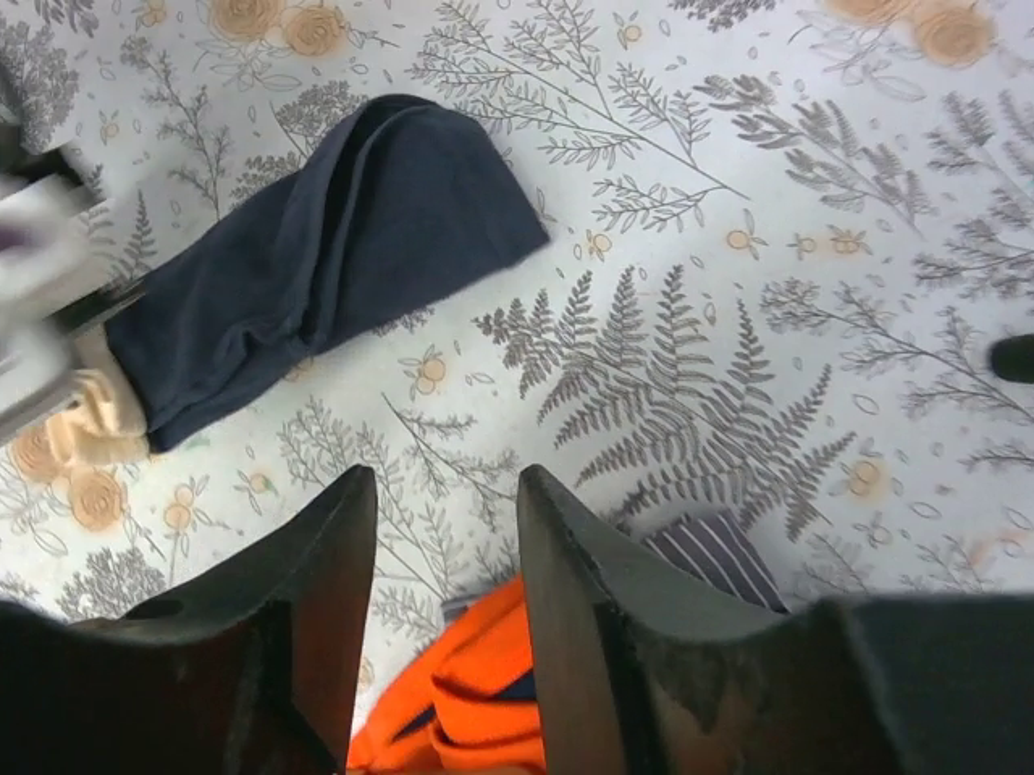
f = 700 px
(1) Work out how far the navy cloth at (401, 217) is from the camera's viewpoint. I need it in centimeters. Number only.
Solution: 31.0
(2) Looking at this picture, how long is the navy cloth at (401, 217)? I need it in centimeters. Number only.
Solution: 19.1
(3) Quick one: is the navy cloth at (401, 217) under 20 cm wide? (yes/no)
Solution: yes
